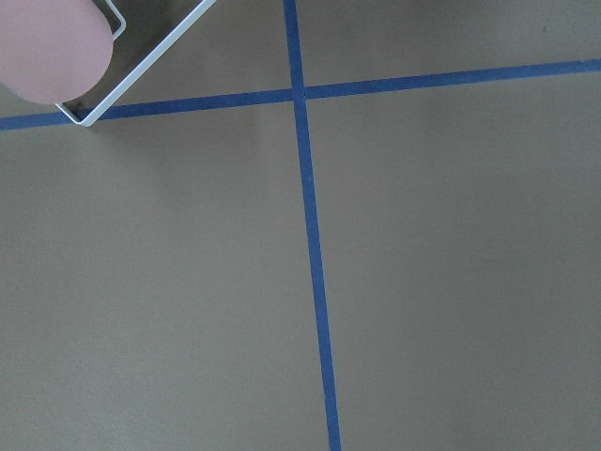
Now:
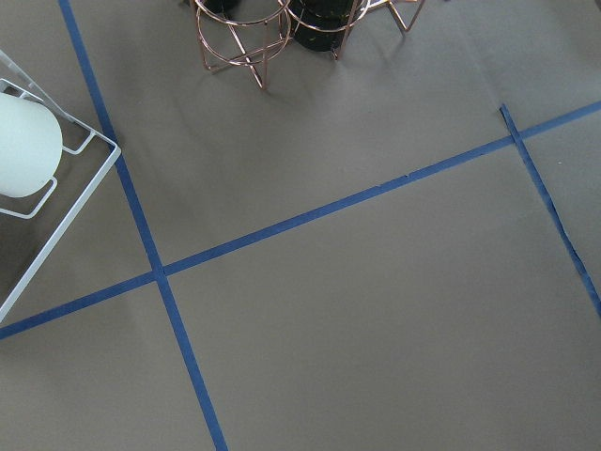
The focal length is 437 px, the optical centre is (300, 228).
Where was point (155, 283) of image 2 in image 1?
[291, 103]
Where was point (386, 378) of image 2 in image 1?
[513, 282]
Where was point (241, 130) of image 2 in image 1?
out of view
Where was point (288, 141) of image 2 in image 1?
out of view
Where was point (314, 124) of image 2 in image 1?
out of view
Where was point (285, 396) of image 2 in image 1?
[400, 268]
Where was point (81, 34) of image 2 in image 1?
out of view
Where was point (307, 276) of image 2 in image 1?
[463, 146]
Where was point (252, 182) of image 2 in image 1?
[433, 13]
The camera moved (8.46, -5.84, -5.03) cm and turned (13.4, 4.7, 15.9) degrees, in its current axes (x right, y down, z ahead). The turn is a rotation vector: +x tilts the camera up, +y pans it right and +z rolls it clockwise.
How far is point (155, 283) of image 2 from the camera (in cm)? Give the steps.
In image 1: (291, 103)
Lens distortion: small
Without the rotation = (291, 103) rotated by (-13.4, -4.7, -15.9) degrees = (237, 219)
Shift in x = 237 − 155 = 82 px
Pixels from centre = 237 − 300 = -63 px
Depth = (focal length × move right − pixels from centre × move ahead) / shift = (437 × 8.46 − (-63) × (-5.03)) / 82 = (3697.02 − 316.89) / 82 = 3380.13 / 82 = 41.2 cm
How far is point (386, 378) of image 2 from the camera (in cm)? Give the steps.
In image 1: (513, 282)
Lens distortion: small
Without the rotation = (513, 282) rotated by (-13.4, -4.7, -15.9) degrees = (499, 328)
Shift in x = 499 − 386 = 113 px
Pixels from centre = 499 − 300 = 199 px
Depth = (focal length × move right − pixels from centre × move ahead) / shift = (437 × 8.46 − 199 × (-5.03)) / 113 = (3697.02 − (-1000.97)) / 113 = 4697.99 / 113 = 41.6 cm
